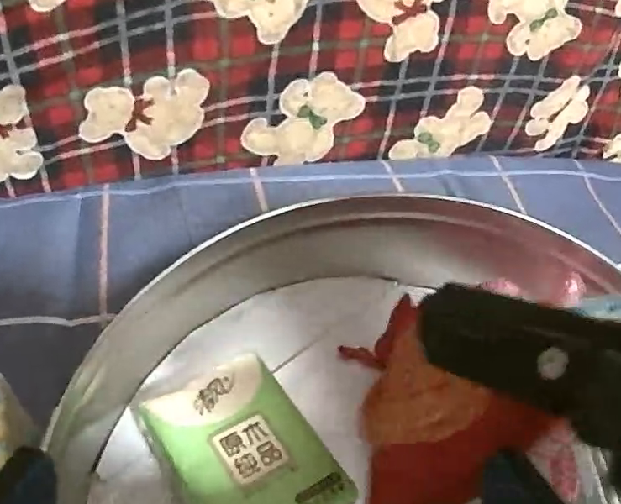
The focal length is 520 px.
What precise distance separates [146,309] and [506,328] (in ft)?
0.387

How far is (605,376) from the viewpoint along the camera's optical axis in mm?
67

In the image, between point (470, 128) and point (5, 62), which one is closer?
point (5, 62)

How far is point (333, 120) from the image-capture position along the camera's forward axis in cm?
32.3

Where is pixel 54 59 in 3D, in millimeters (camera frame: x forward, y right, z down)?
(226, -127, -102)

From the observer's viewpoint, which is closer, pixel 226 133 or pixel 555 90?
pixel 226 133

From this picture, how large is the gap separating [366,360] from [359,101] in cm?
17.1

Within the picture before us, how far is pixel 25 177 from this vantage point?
276mm

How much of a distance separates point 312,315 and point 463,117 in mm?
201

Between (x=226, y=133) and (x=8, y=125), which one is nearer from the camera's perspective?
(x=8, y=125)

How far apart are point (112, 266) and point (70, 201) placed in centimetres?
6.4

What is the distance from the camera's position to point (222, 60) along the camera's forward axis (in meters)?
0.267

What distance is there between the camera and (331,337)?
0.231m

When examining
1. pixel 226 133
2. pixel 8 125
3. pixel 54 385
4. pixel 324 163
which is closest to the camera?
pixel 54 385

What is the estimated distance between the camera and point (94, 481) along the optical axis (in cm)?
15.8

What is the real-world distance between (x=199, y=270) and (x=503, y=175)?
25.9 cm

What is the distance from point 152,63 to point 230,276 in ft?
0.438

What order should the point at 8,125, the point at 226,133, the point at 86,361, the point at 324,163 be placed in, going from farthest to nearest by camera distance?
the point at 324,163
the point at 226,133
the point at 8,125
the point at 86,361

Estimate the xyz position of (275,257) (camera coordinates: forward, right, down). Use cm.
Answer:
(21.3, -1.5, 0.2)

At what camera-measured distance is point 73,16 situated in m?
0.213

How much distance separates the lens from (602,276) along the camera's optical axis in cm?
21.0

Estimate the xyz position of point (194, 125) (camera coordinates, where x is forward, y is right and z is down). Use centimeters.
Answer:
(29.5, -6.8, -7.6)

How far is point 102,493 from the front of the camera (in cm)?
15.8
